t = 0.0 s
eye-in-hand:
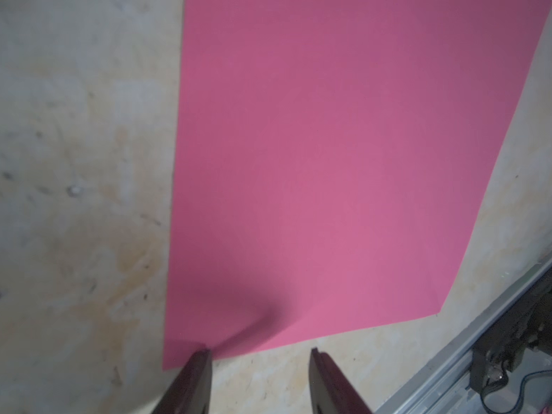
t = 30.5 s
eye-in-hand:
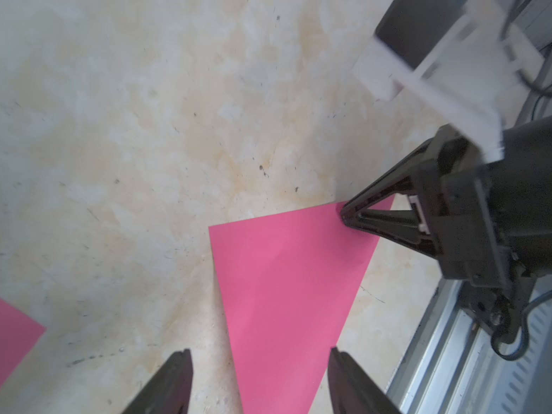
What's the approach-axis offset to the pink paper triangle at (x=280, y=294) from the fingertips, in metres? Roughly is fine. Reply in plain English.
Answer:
About 0.09 meters.
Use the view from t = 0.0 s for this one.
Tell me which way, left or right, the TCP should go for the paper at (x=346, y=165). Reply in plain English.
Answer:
I'd say right.
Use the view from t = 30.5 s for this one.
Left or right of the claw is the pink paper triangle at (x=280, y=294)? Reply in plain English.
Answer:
Right, I think.
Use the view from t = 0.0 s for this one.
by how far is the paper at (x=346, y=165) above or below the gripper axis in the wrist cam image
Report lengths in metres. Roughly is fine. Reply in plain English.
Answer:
0.06 meters up in the tool frame.
